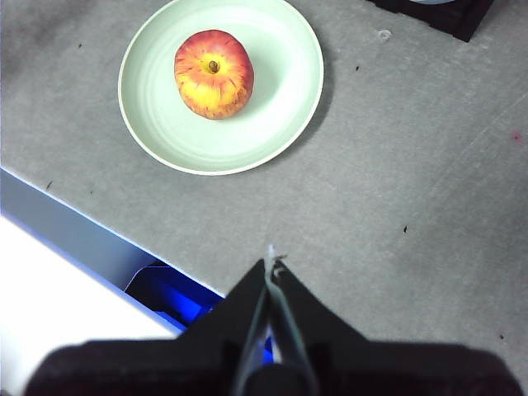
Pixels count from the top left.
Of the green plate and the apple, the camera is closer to the apple.
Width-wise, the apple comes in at 7 centimetres.
